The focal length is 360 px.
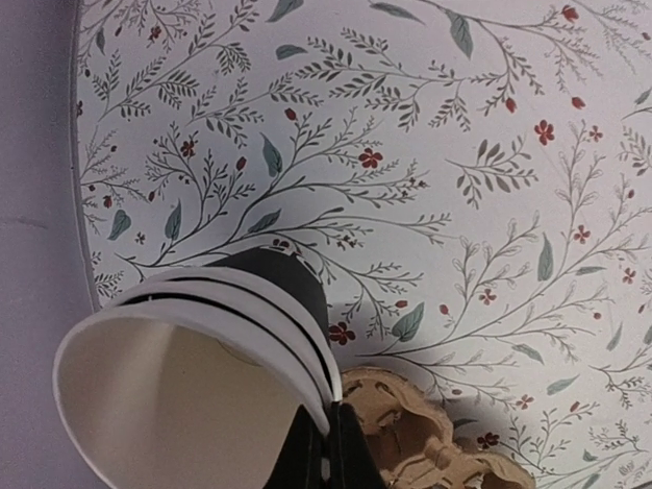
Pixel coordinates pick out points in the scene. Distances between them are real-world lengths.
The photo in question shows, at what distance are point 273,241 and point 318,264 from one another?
3.6cm

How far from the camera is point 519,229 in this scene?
0.732ft

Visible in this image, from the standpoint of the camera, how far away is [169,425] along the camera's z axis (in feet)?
0.414

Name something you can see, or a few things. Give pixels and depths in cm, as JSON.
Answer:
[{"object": "black paper cup", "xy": [171, 399], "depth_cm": 13.5}]

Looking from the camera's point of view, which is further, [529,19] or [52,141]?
[52,141]

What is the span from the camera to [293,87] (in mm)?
233

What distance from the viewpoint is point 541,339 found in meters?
0.232

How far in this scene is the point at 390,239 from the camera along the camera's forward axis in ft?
0.786

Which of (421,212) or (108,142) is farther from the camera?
(108,142)

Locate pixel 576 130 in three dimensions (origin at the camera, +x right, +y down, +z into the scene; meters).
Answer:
(0.181, -0.081, 0.204)

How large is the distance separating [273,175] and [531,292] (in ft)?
0.675

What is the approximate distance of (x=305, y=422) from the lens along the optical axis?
0.261ft

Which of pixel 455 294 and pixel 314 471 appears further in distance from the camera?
pixel 455 294

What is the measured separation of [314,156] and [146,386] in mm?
177

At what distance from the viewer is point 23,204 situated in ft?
0.863

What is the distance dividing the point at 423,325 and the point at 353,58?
0.195 m

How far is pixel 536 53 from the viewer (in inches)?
7.85

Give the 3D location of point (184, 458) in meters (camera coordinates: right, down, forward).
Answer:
(-0.056, 0.086, 0.118)
